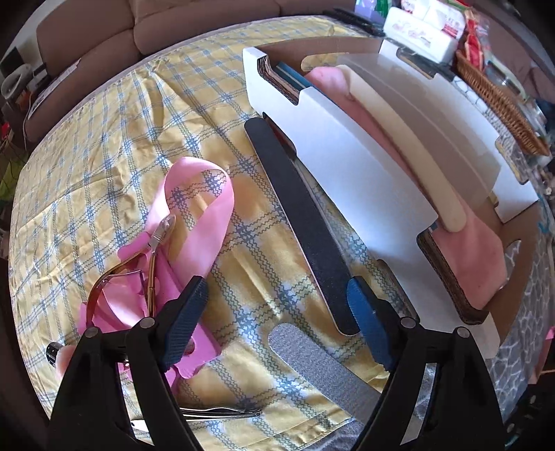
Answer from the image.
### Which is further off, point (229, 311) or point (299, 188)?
point (299, 188)

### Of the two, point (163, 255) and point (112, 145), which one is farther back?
point (112, 145)

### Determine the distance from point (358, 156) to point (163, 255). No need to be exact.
12 cm

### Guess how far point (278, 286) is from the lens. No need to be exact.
12 cm

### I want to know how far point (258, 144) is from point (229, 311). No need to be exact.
12 cm

